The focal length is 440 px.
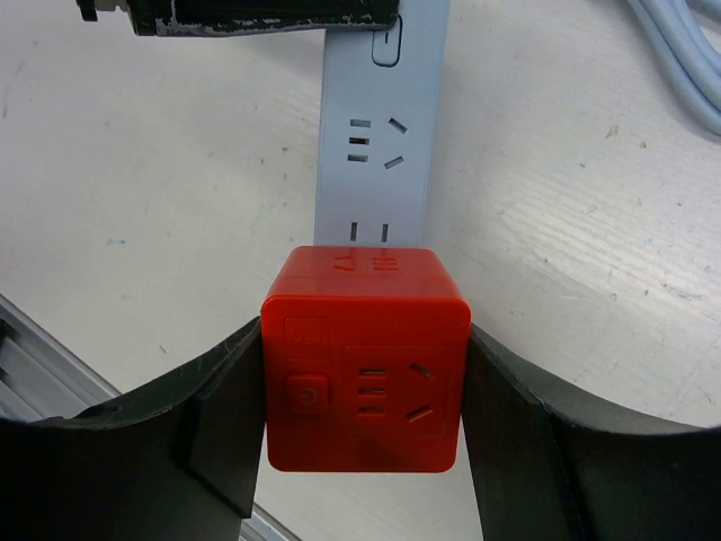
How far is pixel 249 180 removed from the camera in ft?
0.856

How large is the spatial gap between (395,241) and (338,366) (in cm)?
7.5

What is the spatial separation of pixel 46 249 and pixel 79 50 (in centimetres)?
13.9

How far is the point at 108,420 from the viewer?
0.216 ft

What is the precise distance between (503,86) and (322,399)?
18.1 centimetres

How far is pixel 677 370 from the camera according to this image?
19.8 cm

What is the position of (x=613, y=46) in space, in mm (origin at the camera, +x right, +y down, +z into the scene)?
(116, -109, 207)

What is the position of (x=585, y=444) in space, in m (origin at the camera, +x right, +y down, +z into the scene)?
(0.030, 0.023, 0.061)

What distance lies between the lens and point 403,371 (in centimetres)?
12.5

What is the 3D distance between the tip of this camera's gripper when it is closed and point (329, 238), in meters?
0.050

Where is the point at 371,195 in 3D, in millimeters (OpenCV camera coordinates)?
(1, -33, 179)

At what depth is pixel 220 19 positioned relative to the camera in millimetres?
119

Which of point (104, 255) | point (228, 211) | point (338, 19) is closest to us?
point (338, 19)

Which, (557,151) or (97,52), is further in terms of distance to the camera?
(97,52)

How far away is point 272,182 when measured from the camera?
0.257 meters

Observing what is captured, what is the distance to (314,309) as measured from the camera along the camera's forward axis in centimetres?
12.0

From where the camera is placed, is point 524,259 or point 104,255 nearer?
point 524,259

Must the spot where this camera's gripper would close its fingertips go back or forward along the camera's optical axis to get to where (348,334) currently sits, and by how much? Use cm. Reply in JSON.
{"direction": "back", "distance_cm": 2.8}

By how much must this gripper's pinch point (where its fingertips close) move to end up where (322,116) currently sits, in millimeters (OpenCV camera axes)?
(-16, -79, 17)

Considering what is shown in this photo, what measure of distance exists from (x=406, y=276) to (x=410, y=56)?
0.083 m

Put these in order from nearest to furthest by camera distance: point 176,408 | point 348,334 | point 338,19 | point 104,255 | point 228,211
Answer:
point 176,408 < point 348,334 < point 338,19 < point 228,211 < point 104,255

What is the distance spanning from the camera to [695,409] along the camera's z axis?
0.195 meters

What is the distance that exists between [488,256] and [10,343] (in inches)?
13.03

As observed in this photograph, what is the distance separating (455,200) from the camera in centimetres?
22.7

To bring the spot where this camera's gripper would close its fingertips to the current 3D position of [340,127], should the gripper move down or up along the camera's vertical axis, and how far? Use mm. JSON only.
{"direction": "up", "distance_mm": 75}

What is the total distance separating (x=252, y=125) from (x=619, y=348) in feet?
0.752
